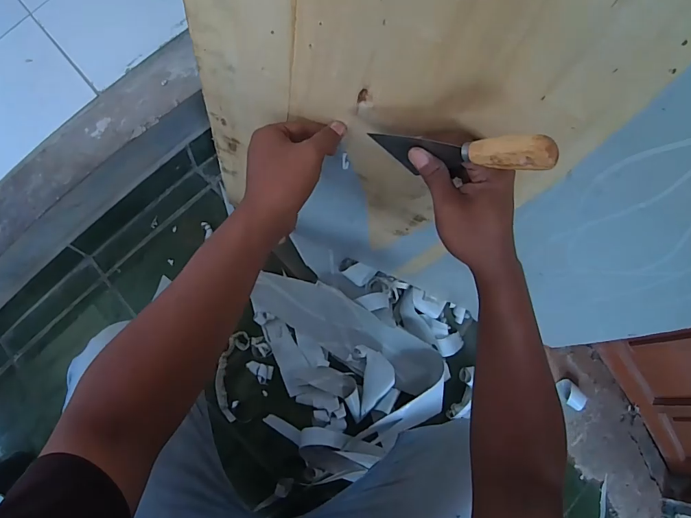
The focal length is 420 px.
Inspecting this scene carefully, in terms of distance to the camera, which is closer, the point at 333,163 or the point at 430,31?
the point at 430,31

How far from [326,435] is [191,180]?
605 millimetres

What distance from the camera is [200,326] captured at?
13.61 inches

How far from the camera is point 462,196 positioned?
354 millimetres

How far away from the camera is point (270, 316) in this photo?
2.717 feet

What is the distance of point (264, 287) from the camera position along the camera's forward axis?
0.84 m

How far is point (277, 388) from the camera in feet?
2.61

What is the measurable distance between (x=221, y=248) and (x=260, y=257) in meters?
0.04

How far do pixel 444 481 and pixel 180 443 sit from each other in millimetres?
349

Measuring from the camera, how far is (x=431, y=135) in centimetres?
37.5

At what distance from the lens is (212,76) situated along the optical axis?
0.41 meters

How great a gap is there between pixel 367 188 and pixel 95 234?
22.59 inches

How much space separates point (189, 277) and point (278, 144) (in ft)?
0.48

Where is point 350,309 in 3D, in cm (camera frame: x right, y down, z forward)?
(1.2, 10.0, 84.8)

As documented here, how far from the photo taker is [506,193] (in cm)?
35.3

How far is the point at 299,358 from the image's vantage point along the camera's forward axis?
819mm

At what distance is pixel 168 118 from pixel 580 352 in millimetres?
1058

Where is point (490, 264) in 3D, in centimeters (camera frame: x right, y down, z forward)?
(13.1, 0.7, 36.5)

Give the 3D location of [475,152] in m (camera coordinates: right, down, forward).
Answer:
(0.103, -0.078, 0.310)
